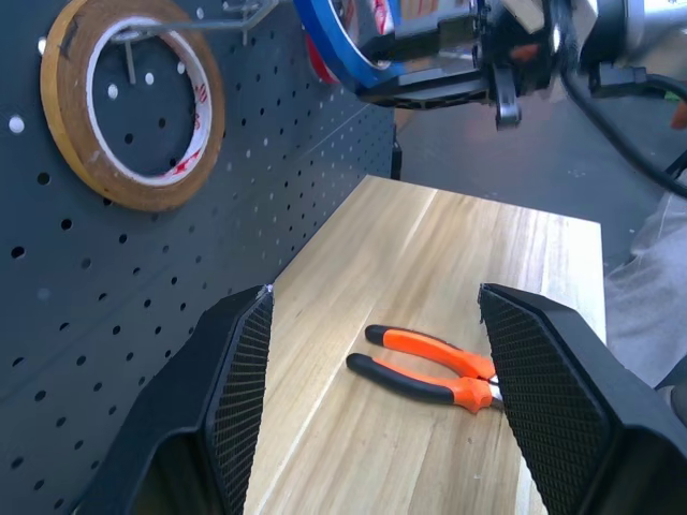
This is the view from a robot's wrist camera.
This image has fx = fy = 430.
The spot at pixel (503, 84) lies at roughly 238 mm from the camera.
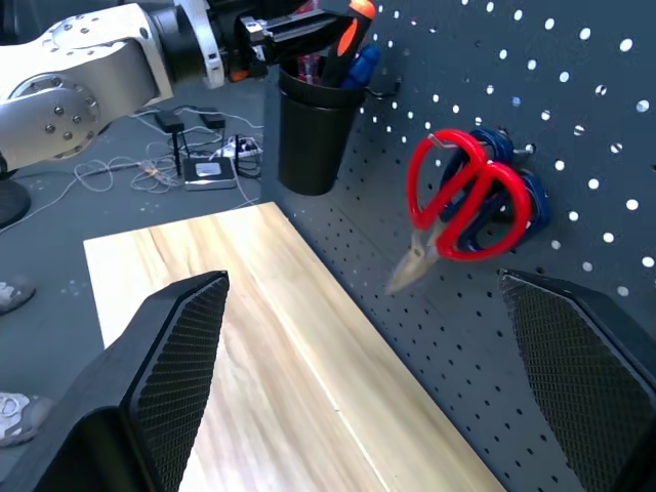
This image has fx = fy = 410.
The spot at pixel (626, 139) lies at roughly 213 mm from the camera.
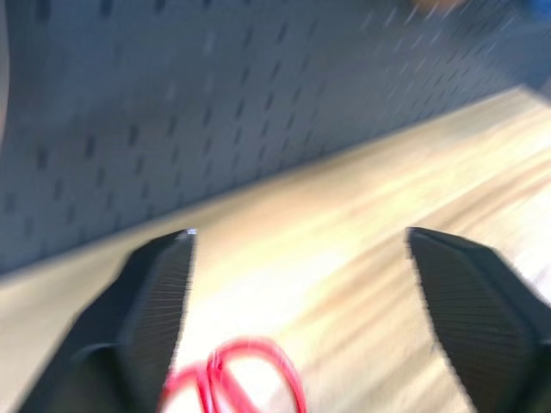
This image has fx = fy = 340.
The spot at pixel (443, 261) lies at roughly 85 mm from the camera.
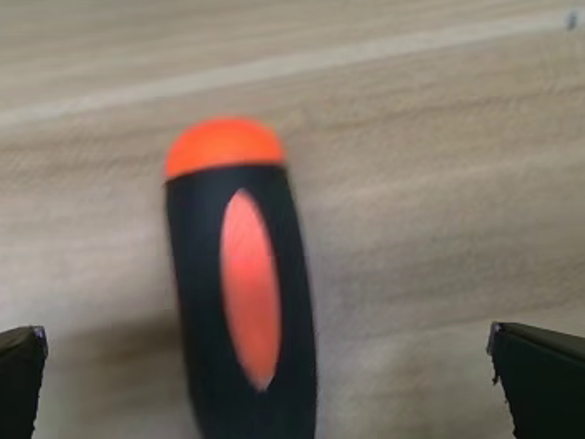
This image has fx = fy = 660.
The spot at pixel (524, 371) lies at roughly 95 mm from the camera.
